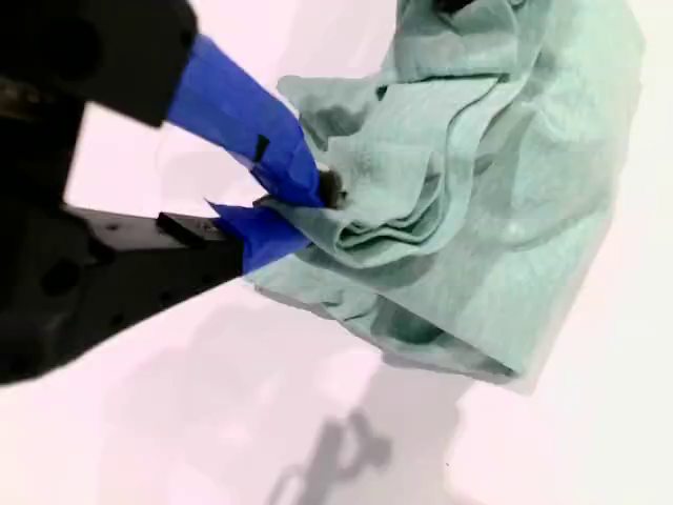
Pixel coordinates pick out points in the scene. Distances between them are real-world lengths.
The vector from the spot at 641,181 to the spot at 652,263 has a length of 2.7 centimetres.
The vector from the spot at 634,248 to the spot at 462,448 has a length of 8.9 centimetres.
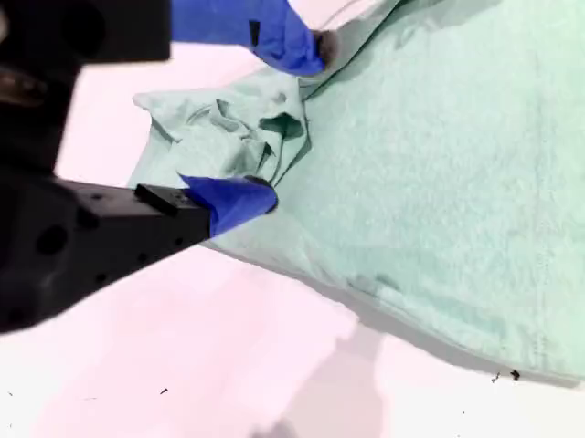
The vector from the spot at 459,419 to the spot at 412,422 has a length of 1.6 centimetres.
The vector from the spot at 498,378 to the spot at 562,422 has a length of 2.0 centimetres.
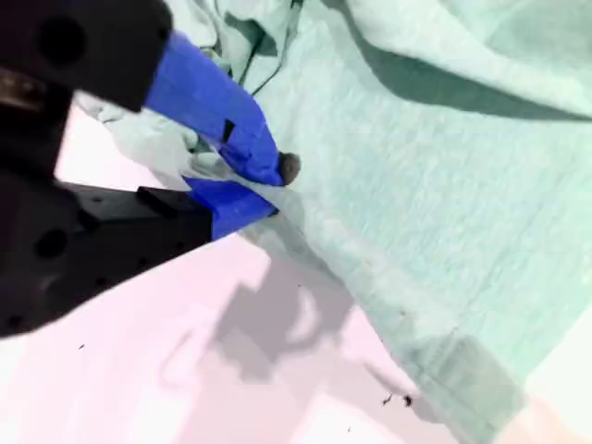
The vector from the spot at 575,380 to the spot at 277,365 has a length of 9.1 centimetres.
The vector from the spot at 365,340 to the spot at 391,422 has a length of 2.5 centimetres.
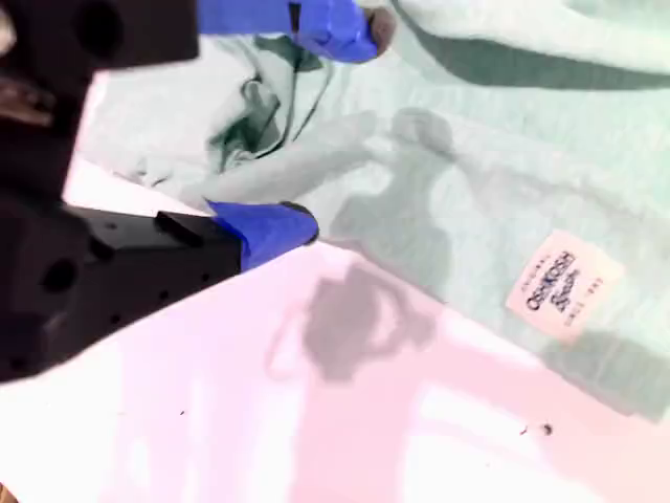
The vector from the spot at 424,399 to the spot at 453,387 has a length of 1.3 centimetres.
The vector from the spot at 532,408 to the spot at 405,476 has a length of 5.7 centimetres.
